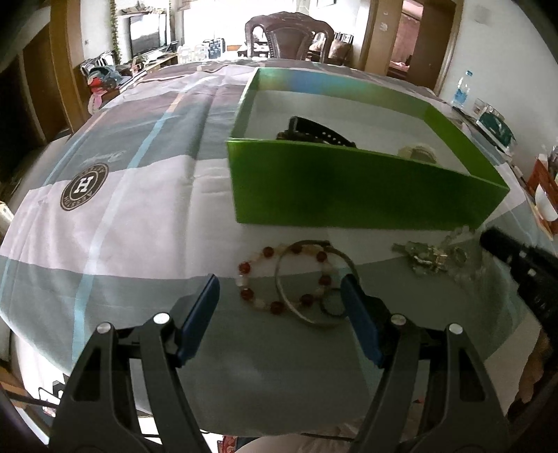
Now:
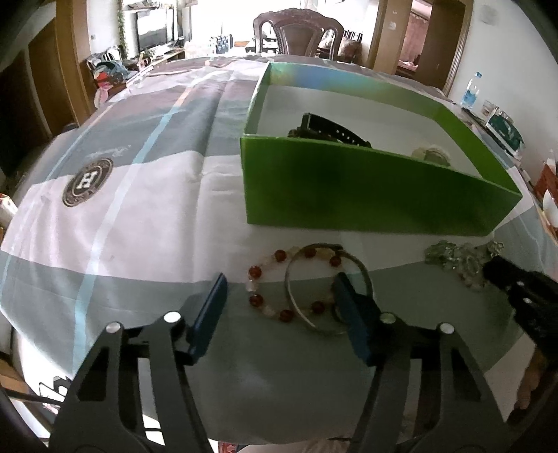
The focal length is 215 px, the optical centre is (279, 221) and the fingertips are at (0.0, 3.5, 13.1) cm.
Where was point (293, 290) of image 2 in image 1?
[282, 284]
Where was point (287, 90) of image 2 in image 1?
[276, 94]
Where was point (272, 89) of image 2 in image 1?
[261, 93]
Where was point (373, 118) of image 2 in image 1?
[361, 120]
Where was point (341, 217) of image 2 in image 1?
[328, 215]
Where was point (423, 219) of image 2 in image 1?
[410, 215]
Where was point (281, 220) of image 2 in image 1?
[270, 219]
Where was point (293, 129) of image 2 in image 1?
[280, 132]
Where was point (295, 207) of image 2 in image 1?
[284, 206]
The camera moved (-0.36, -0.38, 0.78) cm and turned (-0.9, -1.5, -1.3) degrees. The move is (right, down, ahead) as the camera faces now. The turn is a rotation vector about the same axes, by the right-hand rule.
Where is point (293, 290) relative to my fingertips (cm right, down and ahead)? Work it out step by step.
In image 1: (282, 284)
Lens distortion: small
Without the rotation = (282, 284) rotated by (0.9, 1.5, 1.3) degrees = (286, 281)
Parallax in y = 281 - 290 = -9 px, too small to triangulate
Depth ≈ 12.9 cm
Right of the camera ≈ 0.8 cm
Down from the camera ≈ 4.3 cm
From the fingertips = (right, down, depth) - fingertips = (0.8, 4.3, 12.9) - (0.0, 3.5, 13.1) = (0.8, 0.8, -0.2) cm
Would the fingertips close on that exact spot? yes
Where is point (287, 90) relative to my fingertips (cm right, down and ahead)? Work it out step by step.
In image 1: (276, 94)
Lens distortion: too large to triangulate
Depth ≈ 24.7 cm
Right of the camera ≈ 1.0 cm
Down from the camera ≈ -17.4 cm
From the fingertips = (right, down, depth) - fingertips = (1.0, -17.4, 24.7) - (0.0, 3.5, 13.1) = (1.0, -20.9, 11.6) cm
Would the fingertips close on that exact spot? no
